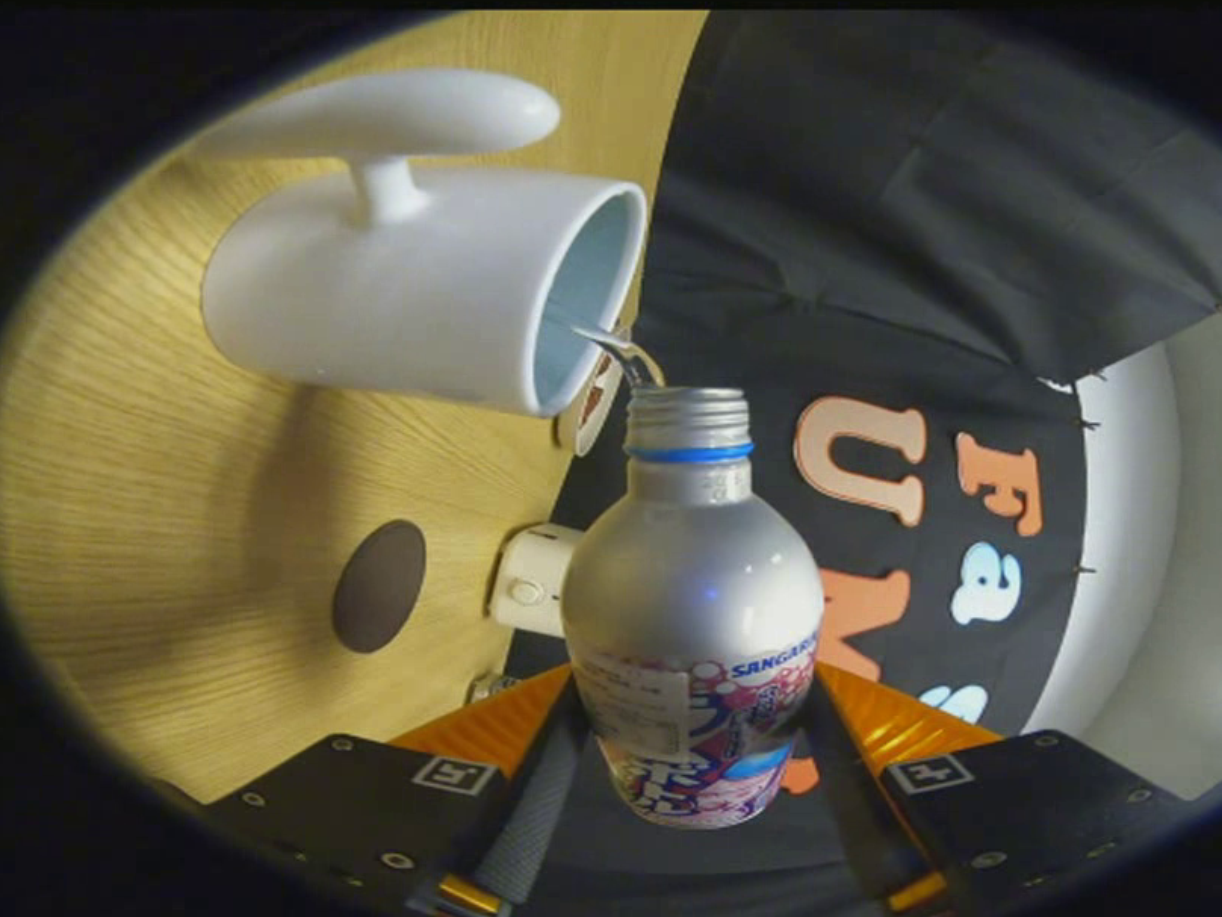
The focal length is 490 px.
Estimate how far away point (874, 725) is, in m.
0.097
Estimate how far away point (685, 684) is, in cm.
9.6
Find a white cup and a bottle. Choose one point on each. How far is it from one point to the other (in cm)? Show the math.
White cup: pixel (396, 282), depth ≈ 7.6 cm
Bottle: pixel (691, 589), depth ≈ 9.6 cm
Gap in the image plane ≈ 8.9 cm
Depth gap = 9.6 − 7.6 = 2.0 cm
Straight-line distance = √(gap in the image plane² + depth gap²) = √(8.9² + 2.0²) = 9.1 cm
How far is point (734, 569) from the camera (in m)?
0.098
